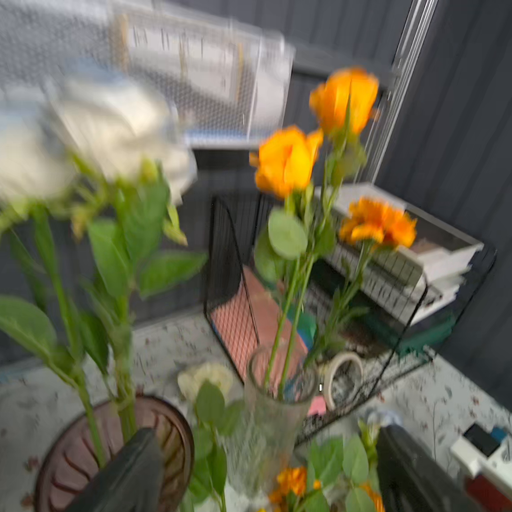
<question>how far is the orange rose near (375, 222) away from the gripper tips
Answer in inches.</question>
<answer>9.6 inches.</answer>
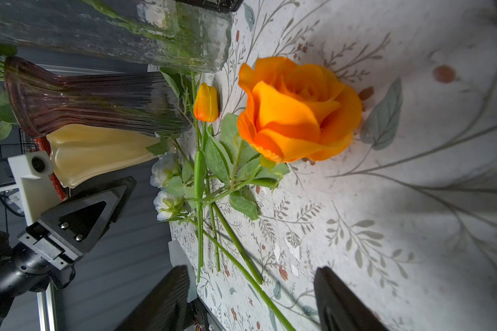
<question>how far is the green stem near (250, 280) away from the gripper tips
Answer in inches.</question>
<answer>6.0 inches.</answer>
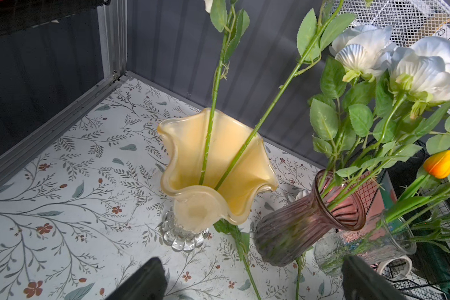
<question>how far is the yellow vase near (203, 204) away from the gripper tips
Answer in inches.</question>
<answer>4.9 inches.</answer>
